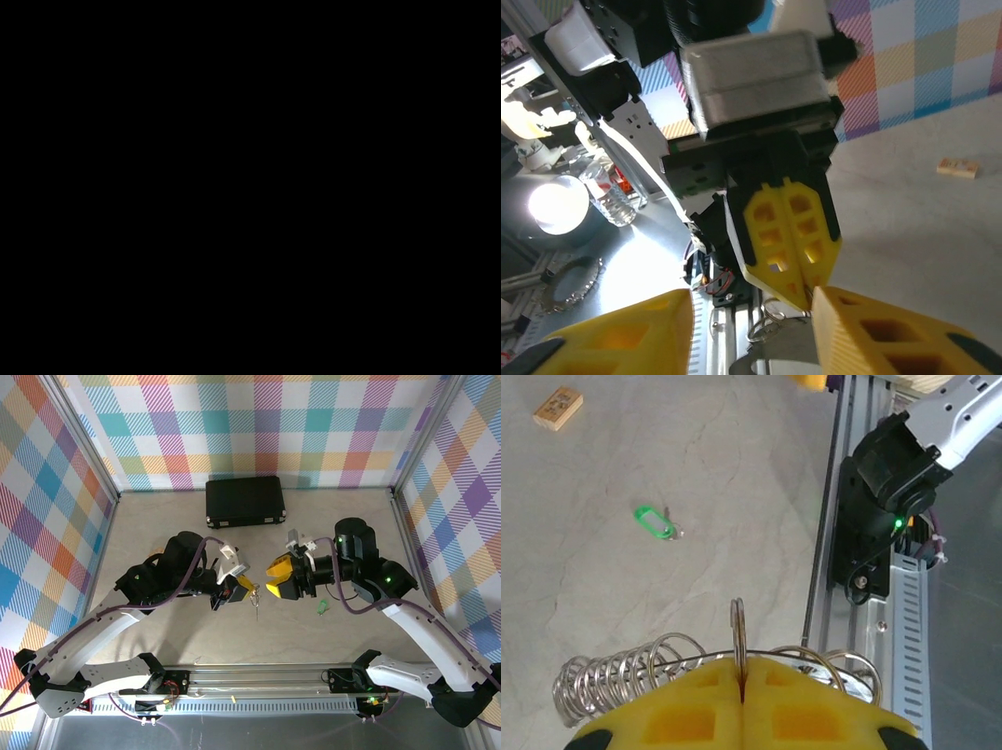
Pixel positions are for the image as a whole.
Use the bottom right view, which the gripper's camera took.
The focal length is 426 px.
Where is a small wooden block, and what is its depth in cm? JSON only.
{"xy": [558, 408], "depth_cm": 50.7}
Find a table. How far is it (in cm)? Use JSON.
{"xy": [529, 566], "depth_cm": 40.7}
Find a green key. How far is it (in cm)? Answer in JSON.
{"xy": [655, 522], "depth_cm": 46.2}
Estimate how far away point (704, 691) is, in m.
0.076
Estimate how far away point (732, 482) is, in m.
0.518
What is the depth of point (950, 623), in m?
0.475
